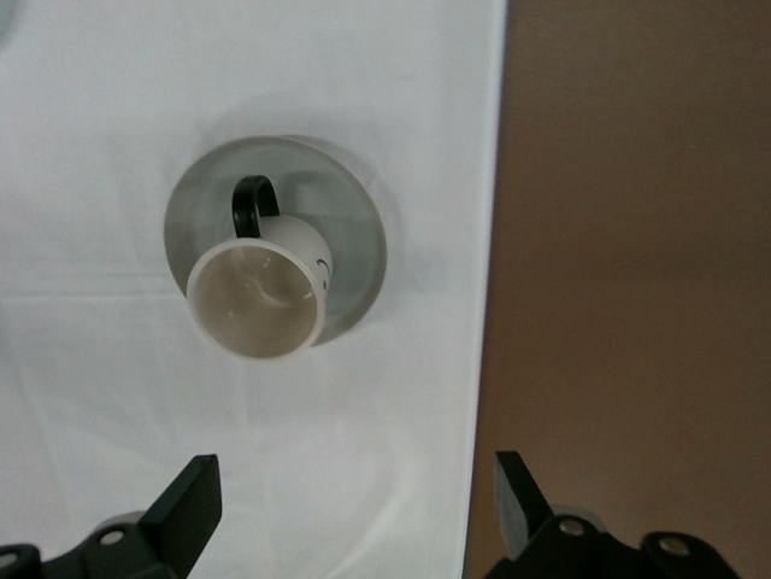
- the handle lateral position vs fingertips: Left 7.8 cm
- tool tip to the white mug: 25.2 cm
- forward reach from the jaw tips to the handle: 16.3 cm
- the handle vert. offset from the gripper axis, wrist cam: Up 10.7 cm
